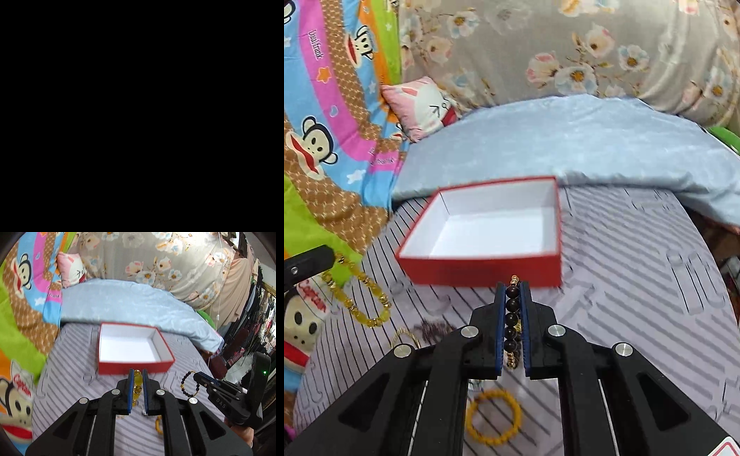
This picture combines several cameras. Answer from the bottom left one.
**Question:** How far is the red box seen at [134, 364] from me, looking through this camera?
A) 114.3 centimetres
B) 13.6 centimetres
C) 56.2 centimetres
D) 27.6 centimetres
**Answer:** D) 27.6 centimetres

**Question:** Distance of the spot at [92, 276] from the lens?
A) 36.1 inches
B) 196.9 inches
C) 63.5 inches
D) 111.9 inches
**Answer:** A) 36.1 inches

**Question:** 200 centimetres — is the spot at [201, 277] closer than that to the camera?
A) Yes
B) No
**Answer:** A) Yes

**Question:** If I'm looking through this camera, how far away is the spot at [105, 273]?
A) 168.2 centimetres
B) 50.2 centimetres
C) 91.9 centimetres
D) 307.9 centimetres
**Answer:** C) 91.9 centimetres

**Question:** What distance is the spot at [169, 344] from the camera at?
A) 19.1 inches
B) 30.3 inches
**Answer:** A) 19.1 inches

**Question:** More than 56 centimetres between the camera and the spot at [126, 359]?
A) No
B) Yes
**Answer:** A) No

